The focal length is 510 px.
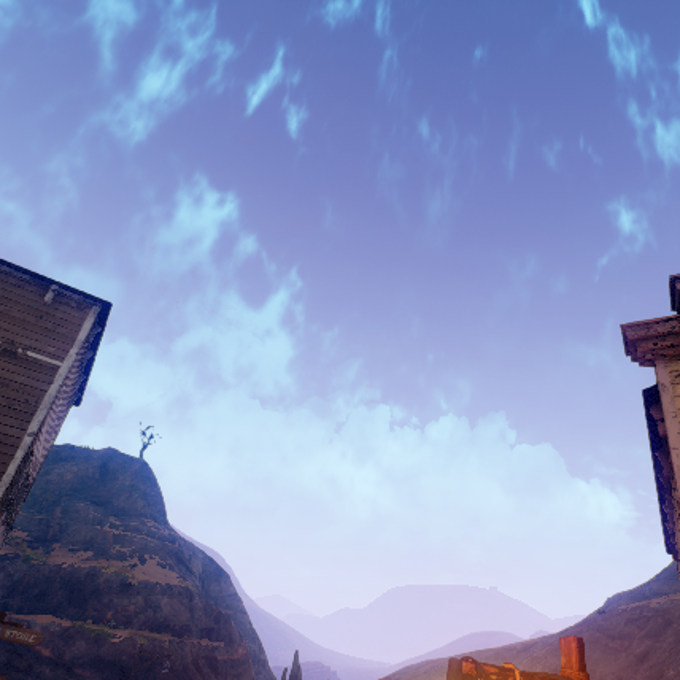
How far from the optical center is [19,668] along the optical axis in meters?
24.4

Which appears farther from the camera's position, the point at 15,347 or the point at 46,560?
the point at 46,560

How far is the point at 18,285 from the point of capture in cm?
1471

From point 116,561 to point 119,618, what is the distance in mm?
7331

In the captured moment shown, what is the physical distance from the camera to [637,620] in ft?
114

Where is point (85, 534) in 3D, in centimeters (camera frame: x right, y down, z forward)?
(-1899, 1509, 4074)

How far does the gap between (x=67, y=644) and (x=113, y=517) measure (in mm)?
23545

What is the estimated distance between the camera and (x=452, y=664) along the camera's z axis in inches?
128

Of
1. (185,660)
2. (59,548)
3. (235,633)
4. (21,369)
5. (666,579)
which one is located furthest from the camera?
(666,579)

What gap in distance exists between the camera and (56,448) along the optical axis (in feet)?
186

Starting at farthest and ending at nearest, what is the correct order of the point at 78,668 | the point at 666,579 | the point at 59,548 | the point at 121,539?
the point at 666,579 → the point at 121,539 → the point at 59,548 → the point at 78,668

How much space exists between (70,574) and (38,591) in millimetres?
1896

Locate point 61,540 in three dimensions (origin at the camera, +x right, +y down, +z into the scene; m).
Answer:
(-19.92, 14.93, 39.23)

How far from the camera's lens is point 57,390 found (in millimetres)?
13968

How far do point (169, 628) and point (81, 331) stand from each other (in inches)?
969

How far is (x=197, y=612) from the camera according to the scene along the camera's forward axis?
111 ft

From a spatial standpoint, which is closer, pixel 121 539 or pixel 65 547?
pixel 65 547

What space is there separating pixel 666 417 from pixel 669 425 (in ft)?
0.43

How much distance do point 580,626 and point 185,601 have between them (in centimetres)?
3197

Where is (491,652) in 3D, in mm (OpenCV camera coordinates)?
(18599, 38037, 57207)

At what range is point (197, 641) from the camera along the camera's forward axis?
101 feet

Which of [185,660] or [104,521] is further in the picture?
[104,521]

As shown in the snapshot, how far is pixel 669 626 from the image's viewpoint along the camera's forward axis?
32.1m
